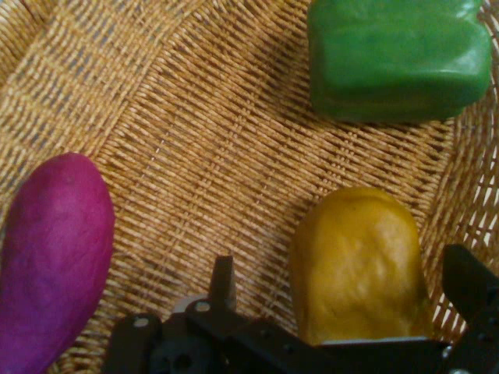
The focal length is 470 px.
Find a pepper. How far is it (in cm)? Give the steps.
Location: (357, 280)
Edges: (290, 269), (420, 260)
Size in pixels = √((420 - 290)² + (269 - 260)²) = 130 px
True size ≈ 5.8 cm
Depth = focal length × true size / size in pixels = 470 × 5.8 / 130 = 21.0 cm
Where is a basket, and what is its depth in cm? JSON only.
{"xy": [182, 95], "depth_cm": 27.6}
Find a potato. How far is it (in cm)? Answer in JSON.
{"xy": [58, 243], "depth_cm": 21.0}
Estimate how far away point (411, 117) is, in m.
0.250
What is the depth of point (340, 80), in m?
0.221
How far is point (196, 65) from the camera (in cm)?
28.0
